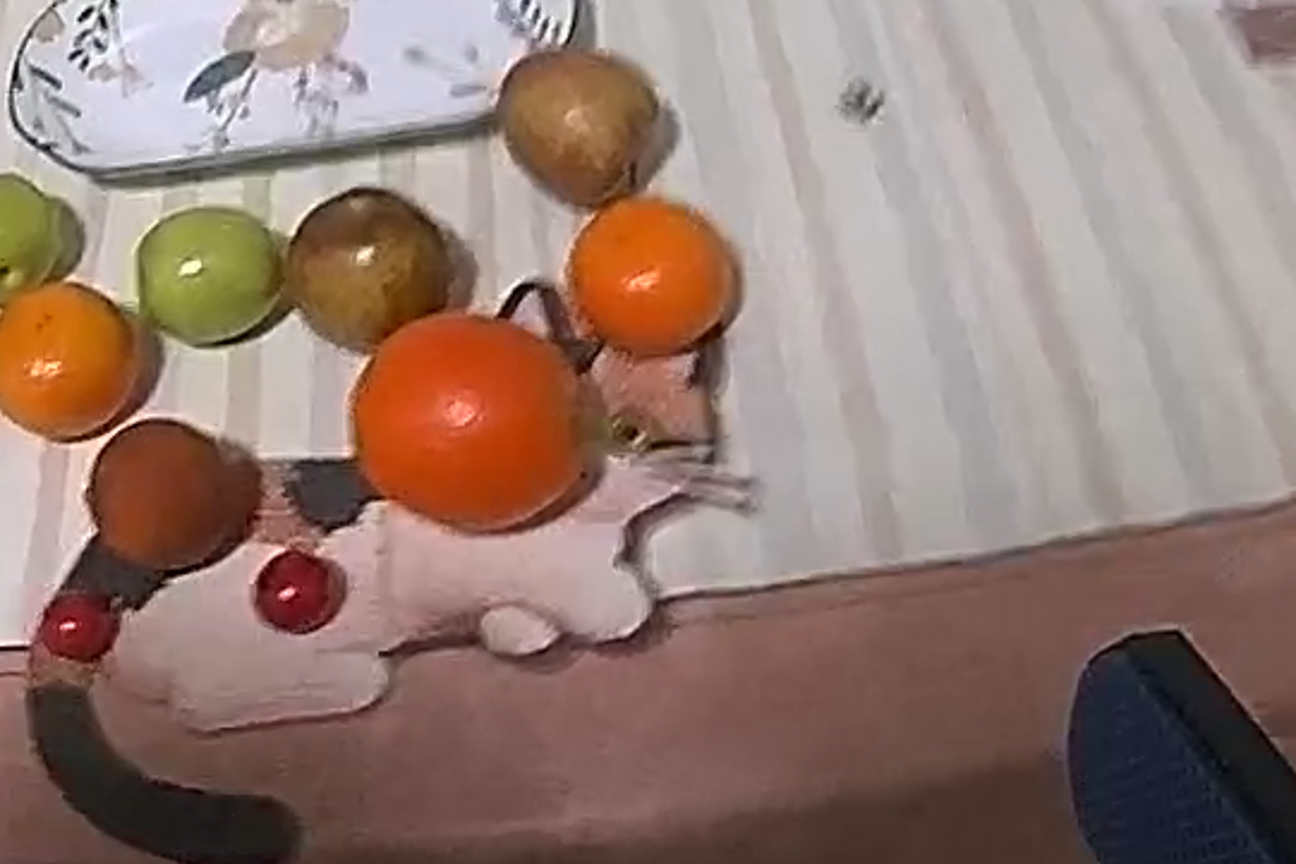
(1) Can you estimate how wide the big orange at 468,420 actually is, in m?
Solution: 0.080 metres or so.
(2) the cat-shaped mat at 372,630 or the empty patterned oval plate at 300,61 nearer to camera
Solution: It's the cat-shaped mat.
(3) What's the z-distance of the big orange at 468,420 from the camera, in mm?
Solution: Somewhere near 495 millimetres.
